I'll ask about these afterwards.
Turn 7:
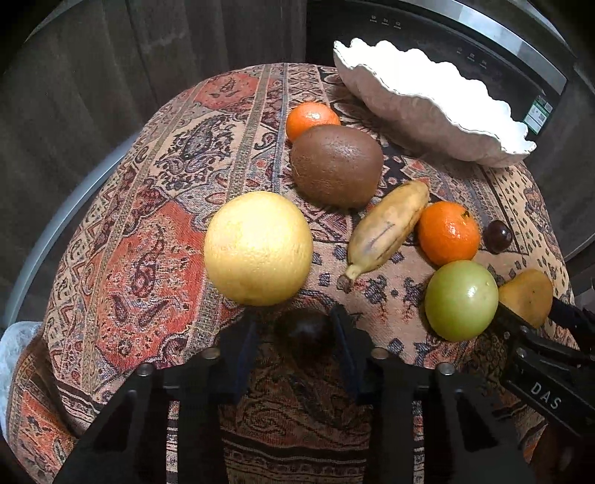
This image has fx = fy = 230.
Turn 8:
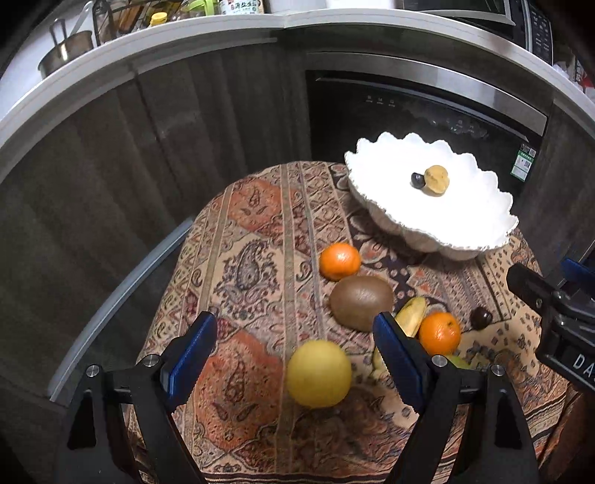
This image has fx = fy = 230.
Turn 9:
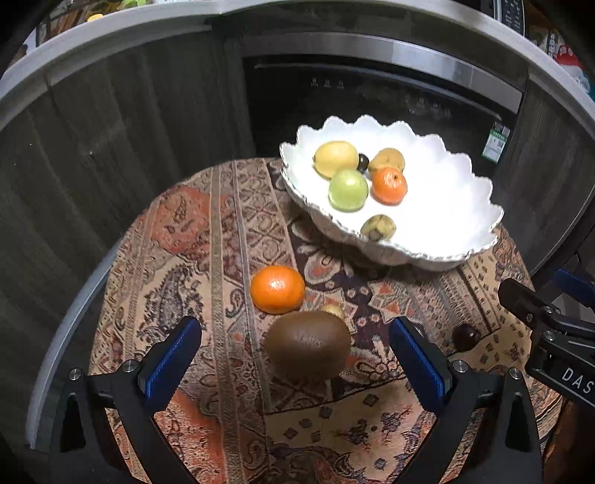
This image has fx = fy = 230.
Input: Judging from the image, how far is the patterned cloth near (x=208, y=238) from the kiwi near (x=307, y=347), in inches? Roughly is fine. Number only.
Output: 7
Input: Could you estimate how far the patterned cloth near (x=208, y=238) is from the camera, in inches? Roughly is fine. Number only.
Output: 10
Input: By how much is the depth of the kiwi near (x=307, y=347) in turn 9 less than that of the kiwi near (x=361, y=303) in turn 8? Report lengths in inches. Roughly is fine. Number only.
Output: 2
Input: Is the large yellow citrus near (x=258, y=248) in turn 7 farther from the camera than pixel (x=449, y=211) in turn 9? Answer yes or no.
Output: no
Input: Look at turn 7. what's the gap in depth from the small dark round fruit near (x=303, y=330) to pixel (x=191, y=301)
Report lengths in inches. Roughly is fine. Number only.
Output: 1
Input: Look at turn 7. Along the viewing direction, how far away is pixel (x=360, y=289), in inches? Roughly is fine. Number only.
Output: 5
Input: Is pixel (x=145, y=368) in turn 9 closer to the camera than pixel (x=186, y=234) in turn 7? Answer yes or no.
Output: yes
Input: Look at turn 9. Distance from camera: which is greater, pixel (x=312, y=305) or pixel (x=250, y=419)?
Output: pixel (x=312, y=305)
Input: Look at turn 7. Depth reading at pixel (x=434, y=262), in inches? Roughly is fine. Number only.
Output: 5
